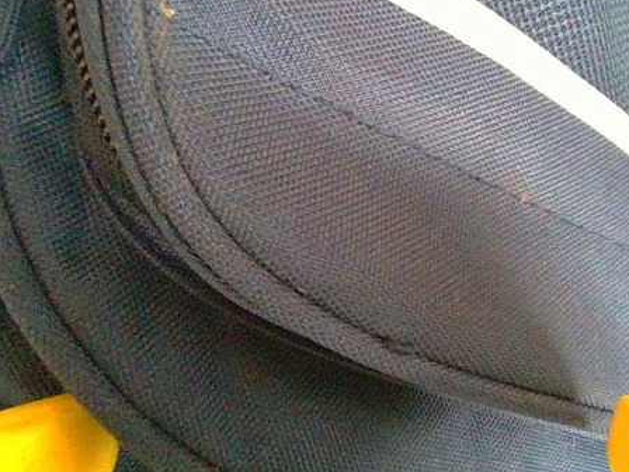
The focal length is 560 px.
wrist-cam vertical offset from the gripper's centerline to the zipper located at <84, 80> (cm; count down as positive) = -5.7
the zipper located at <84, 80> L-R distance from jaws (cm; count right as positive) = -3.5
